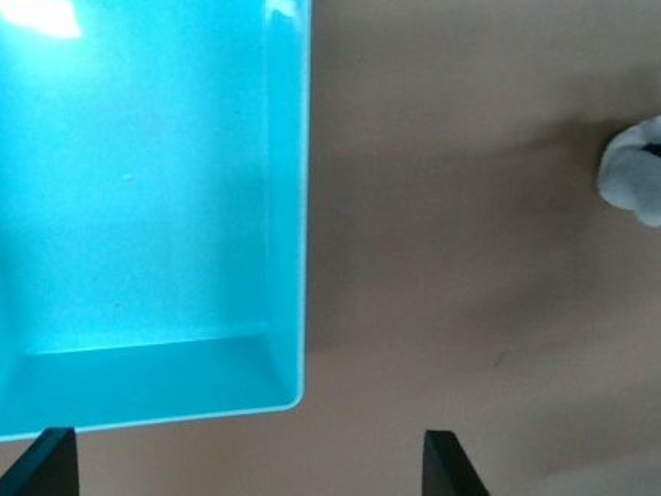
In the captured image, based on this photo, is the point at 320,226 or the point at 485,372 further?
the point at 485,372

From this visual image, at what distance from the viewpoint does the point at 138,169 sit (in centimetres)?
45.5

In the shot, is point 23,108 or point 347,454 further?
point 347,454

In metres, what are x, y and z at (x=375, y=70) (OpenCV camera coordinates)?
(0.035, -0.144, 0.478)

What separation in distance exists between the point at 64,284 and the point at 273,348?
0.184 m

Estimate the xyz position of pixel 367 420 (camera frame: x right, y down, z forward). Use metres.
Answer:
(0.037, 0.176, 0.605)

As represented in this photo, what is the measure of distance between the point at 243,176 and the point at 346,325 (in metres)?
0.175

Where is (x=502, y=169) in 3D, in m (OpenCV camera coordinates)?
(0.154, -0.071, 0.542)

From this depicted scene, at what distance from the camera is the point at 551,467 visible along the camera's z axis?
0.703 metres

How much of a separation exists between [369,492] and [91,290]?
37.0cm

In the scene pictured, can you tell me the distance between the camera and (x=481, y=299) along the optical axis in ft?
1.927

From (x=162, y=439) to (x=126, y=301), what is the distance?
0.150 m

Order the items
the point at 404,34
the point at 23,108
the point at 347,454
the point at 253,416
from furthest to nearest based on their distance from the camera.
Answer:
1. the point at 347,454
2. the point at 253,416
3. the point at 404,34
4. the point at 23,108

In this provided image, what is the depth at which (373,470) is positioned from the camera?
63.3 centimetres

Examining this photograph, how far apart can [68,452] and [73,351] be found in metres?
0.386

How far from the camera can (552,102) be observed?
1.745ft

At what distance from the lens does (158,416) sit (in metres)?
0.429

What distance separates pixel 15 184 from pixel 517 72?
0.422 m

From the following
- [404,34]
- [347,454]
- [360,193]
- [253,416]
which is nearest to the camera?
[404,34]

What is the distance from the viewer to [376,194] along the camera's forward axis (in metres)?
0.518

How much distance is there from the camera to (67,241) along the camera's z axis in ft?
1.510

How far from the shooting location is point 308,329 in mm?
549

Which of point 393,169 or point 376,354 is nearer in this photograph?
point 393,169
